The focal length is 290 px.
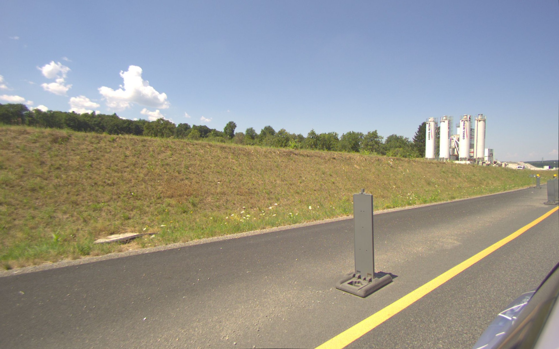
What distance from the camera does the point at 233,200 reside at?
11500 mm

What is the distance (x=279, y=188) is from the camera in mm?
13800

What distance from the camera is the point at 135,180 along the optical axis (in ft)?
33.6

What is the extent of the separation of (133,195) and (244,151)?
692 centimetres

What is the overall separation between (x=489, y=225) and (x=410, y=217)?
2.22 metres

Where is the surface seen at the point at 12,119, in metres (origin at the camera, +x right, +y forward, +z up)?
(-8.89, 9.75, 1.66)

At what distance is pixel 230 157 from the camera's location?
14471 millimetres

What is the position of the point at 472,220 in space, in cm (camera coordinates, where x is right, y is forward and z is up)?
(608, 893, -147)

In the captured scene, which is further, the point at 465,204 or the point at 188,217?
the point at 465,204

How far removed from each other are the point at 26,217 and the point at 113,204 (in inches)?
78.9

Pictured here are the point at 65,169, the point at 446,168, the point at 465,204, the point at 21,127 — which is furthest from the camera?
the point at 446,168

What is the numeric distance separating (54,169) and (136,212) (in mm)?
3033

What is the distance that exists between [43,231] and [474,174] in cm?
4149

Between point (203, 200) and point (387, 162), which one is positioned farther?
point (387, 162)

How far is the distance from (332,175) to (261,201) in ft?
22.6

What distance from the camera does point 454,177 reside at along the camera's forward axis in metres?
29.8

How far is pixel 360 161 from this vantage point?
71.9 ft

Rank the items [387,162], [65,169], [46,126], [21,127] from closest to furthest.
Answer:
[65,169] < [21,127] < [46,126] < [387,162]

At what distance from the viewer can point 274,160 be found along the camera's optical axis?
16209 mm

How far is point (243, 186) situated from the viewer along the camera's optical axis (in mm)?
12738

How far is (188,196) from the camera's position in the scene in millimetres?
10717

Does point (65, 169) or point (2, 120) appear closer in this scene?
point (65, 169)

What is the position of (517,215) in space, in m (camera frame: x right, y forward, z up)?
(8.63, 10.31, -1.51)
